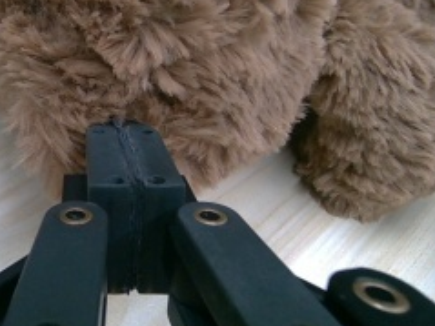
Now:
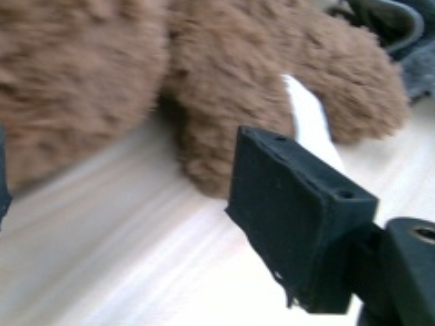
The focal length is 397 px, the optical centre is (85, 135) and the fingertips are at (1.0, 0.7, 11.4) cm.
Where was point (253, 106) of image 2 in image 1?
[416, 117]
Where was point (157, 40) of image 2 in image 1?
[320, 41]
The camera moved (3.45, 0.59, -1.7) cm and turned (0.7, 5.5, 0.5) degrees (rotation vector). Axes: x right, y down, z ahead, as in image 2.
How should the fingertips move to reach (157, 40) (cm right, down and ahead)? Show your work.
Match in image 1: (320, 41)
Lens distortion: small
With the camera's turn undone = (320, 41) rotated by (-0.7, -5.5, -0.5) degrees = (270, 49)
Shift in x = 270 - 157 = 113 px
Pixels from centre = 270 - 85 = 185 px
Depth = (focal length * move right - pixels from centre * move ahead) / shift = (397 * 3.45 - 185 * (-1.7)) / 113 = (1369.65 - (-314.5)) / 113 = 1684.15 / 113 = 14.9 cm
Right of the camera = (x - centre x) * depth / focal length = (157 - 85) * 14.9 / 397 = 2.7 cm
Down from the camera = (y - centre y) * depth / focal length = (40 - 135) * 14.9 / 397 = -3.6 cm
Offset = (right, down, depth) - fingertips = (2.7, -3.6, 14.9) - (1.0, 0.7, 11.4) = (1.7, -4.3, 3.5) cm
Would closing now pinch that exact spot? no
